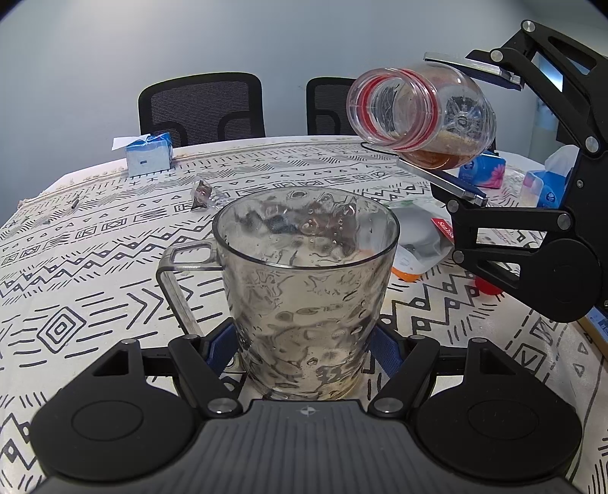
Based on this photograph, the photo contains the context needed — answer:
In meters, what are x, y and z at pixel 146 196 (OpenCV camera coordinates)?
(-0.266, -0.103, 0.400)

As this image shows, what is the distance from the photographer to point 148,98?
28.84 inches

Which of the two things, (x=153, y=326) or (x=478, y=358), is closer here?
(x=478, y=358)

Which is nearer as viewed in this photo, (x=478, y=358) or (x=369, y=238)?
(x=478, y=358)

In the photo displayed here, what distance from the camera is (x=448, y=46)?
1522 mm

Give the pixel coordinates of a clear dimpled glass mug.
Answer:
(308,289)

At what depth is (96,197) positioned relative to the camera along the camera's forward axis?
1.348 ft

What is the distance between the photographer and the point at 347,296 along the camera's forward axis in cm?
9.1

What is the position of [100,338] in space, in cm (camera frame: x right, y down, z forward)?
(-15.4, 5.8, 16.1)

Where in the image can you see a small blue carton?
(148, 154)

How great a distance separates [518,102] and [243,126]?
2678mm

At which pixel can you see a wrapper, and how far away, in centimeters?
[203,194], 34.3 centimeters

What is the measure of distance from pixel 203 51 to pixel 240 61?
22.6cm

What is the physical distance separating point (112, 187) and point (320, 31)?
1576 mm

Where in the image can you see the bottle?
(422, 114)

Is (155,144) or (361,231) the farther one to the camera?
(155,144)

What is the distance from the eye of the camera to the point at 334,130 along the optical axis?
3.733 ft

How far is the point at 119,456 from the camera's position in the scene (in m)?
0.037

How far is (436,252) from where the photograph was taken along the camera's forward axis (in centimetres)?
26.2

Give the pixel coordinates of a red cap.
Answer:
[488,287]

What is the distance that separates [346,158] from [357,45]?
141.0 centimetres

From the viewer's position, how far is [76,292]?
0.650 ft

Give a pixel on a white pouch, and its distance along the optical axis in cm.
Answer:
(418, 243), 26.7 cm
